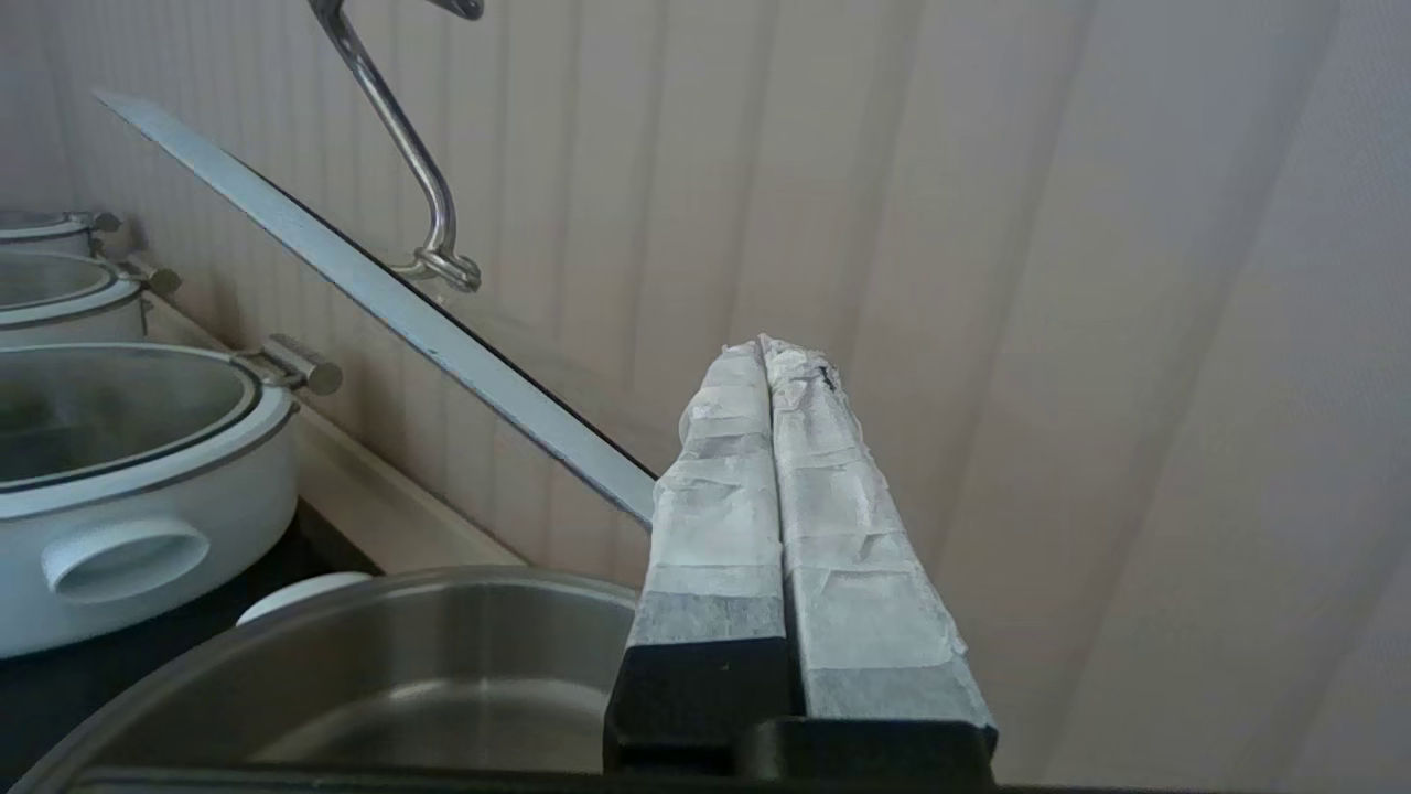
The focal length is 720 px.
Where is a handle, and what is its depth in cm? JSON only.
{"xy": [110, 564], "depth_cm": 45.2}
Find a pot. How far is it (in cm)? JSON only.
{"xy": [144, 426], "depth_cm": 64.3}
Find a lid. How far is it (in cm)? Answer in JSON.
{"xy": [105, 406], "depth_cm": 64.6}
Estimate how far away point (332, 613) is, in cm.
37.0
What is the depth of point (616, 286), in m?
0.457
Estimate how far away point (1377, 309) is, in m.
0.233
